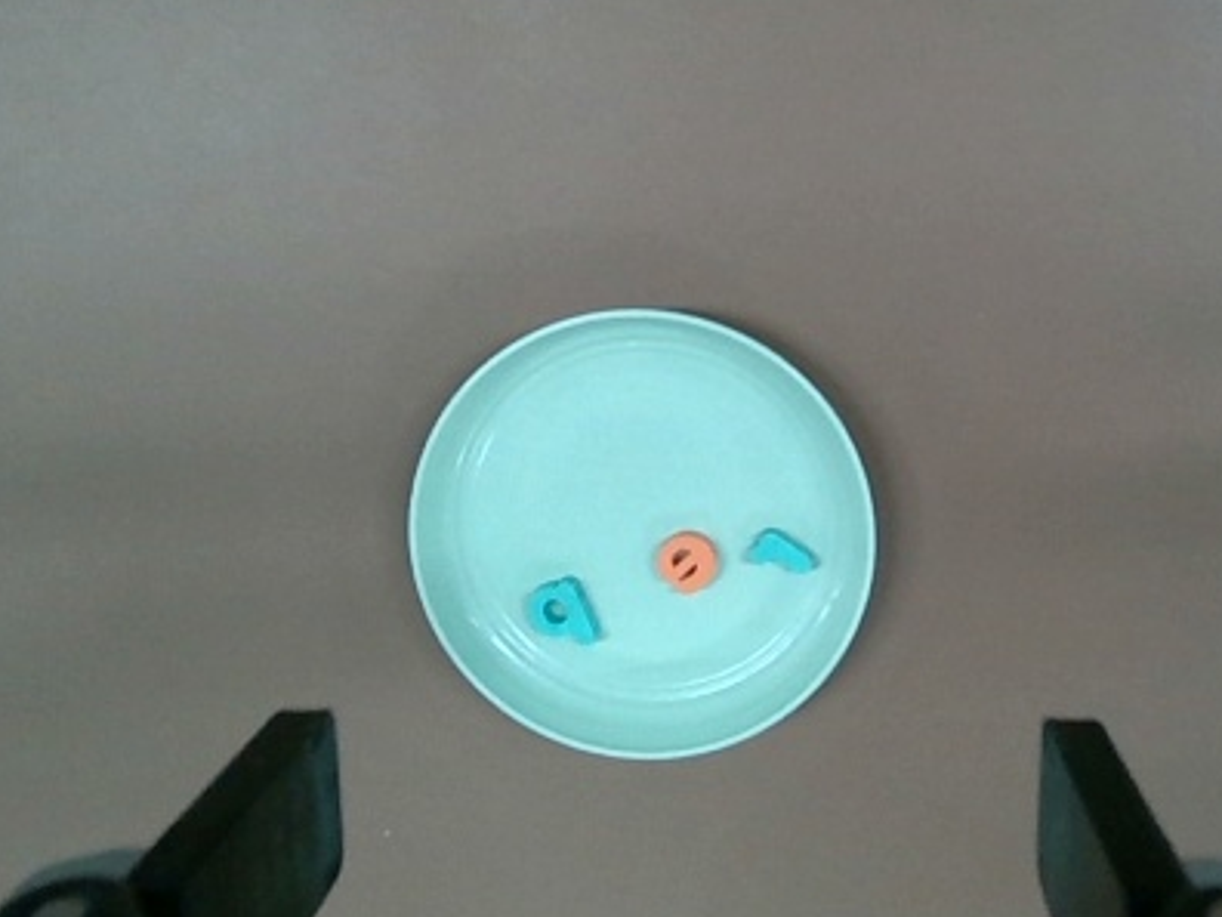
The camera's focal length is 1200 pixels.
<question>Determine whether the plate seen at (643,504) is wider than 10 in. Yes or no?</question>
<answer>no</answer>
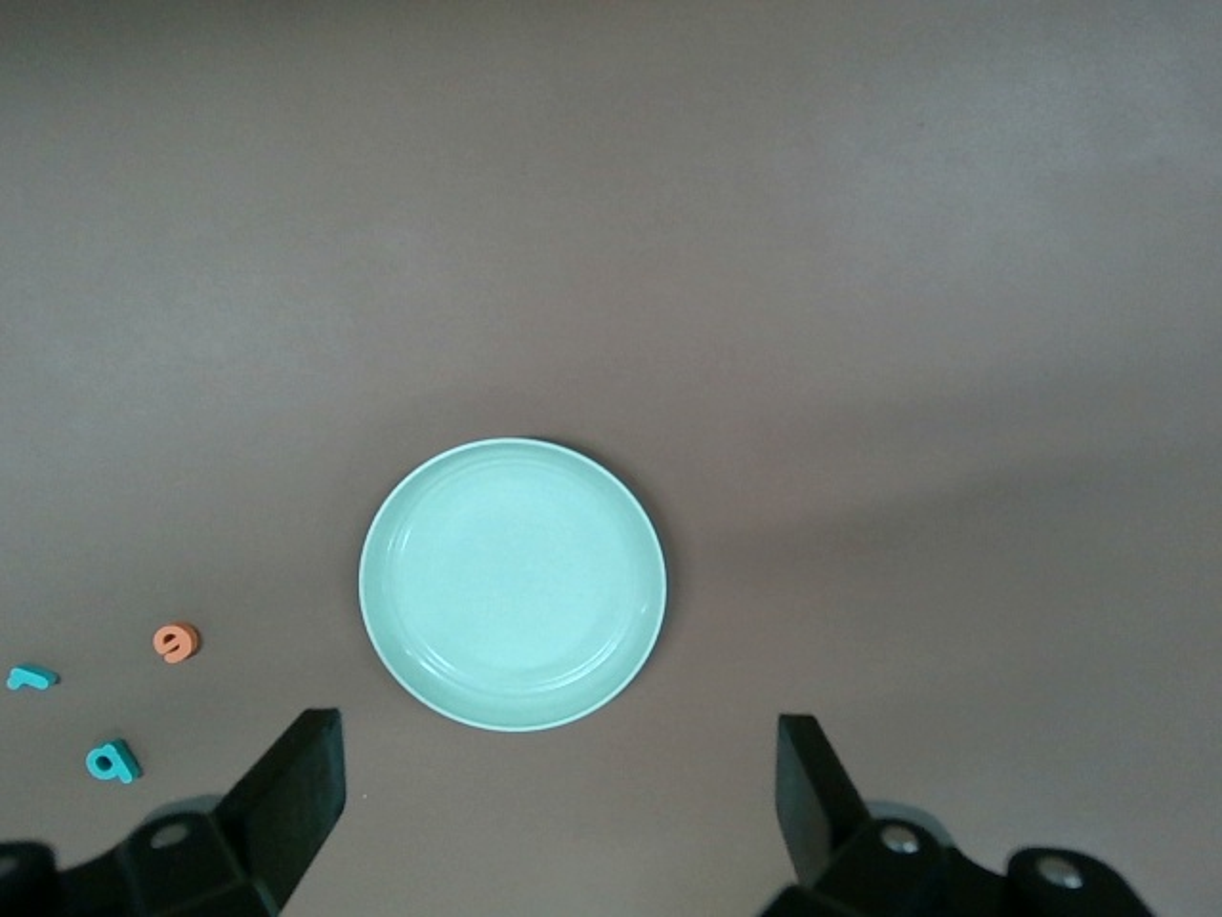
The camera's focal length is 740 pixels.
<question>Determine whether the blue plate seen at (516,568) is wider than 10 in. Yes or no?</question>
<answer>no</answer>
